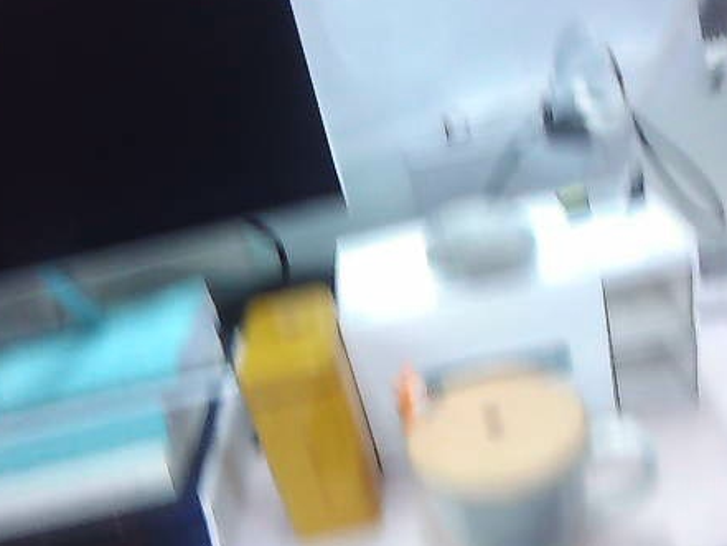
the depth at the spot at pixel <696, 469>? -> That's 47.1 centimetres.
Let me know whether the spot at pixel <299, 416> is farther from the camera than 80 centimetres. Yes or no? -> no
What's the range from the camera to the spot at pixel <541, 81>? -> Maybe 64.2 centimetres.
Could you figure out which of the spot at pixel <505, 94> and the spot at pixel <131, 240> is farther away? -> The spot at pixel <505, 94>.
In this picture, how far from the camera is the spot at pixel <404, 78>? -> Estimated at 63.6 centimetres.
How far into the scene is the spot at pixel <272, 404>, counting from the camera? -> 44.1 centimetres.
